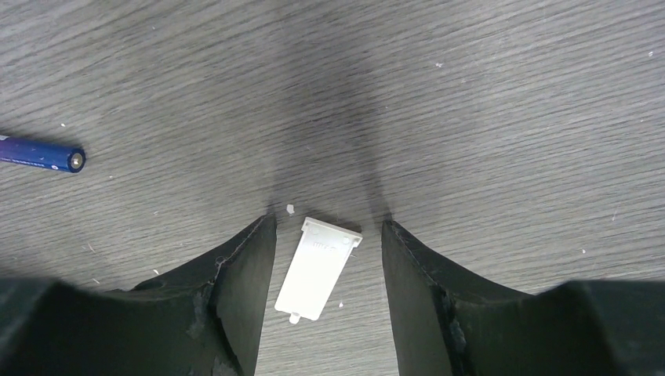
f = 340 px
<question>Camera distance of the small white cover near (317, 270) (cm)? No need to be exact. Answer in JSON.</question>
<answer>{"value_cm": 16}</answer>
